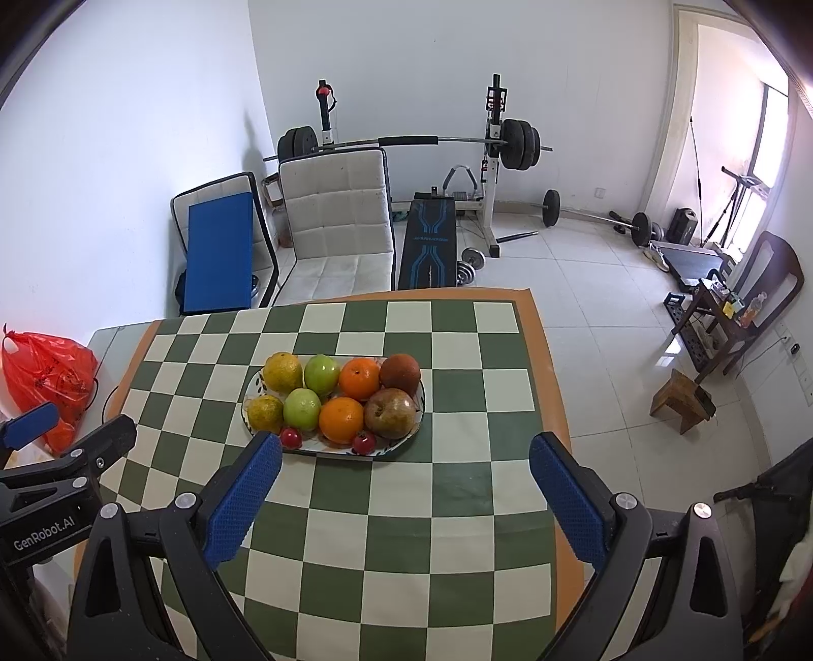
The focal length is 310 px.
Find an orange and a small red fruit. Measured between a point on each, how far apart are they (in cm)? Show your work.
Orange: pixel (343, 414), depth: about 38.9 cm
Small red fruit: pixel (289, 437), depth: about 38.0 cm
Difference across the image: about 8.0 cm
Depth difference = 38.9 - 38.0 = 0.9 cm
Straight-line distance = sqrt(difference across the image^2 + depth difference^2) = sqrt(8.0^2 + 0.9^2) = 8.1 cm
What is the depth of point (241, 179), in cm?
93.6
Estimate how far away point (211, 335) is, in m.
0.566
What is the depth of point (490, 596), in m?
0.281
